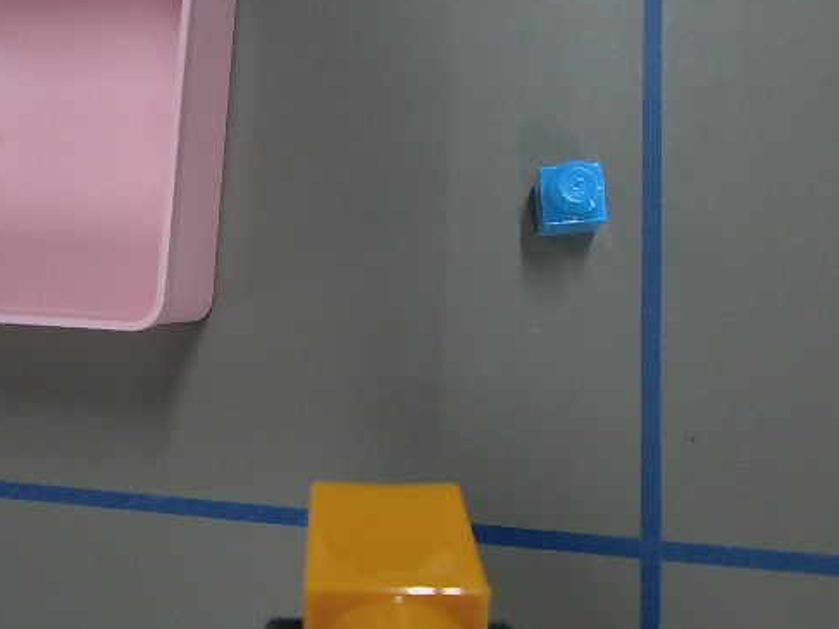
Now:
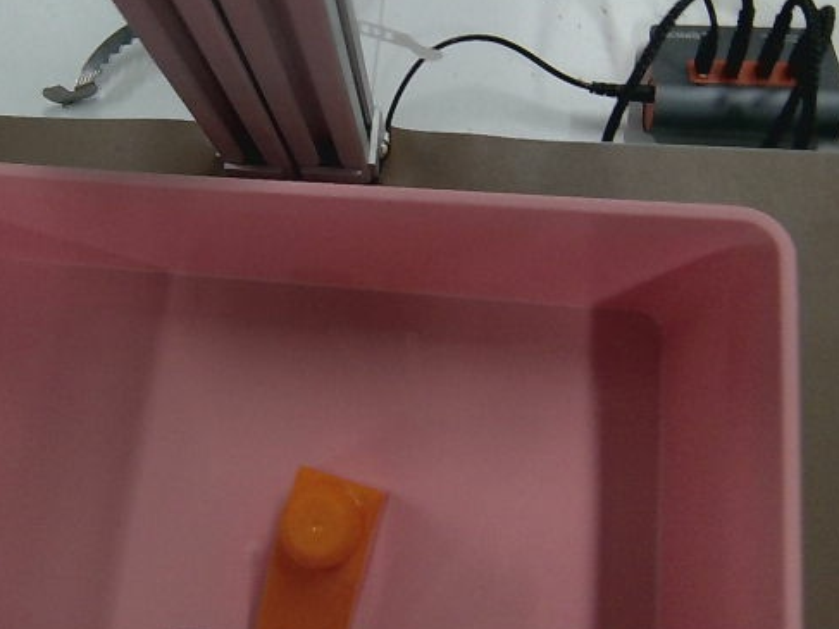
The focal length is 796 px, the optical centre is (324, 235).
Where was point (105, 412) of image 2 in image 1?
out of view
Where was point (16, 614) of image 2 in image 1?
out of view
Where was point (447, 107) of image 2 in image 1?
out of view
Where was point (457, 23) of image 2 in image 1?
out of view
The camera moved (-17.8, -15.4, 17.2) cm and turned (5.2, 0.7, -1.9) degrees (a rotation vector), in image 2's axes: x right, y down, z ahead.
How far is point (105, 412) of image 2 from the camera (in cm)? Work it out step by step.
Match in image 1: out of view, so can't triangulate
Depth by eye ~ 36.6 cm
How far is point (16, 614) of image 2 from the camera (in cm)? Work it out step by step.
Match in image 1: out of view, so can't triangulate
Depth by eye ~ 34.9 cm
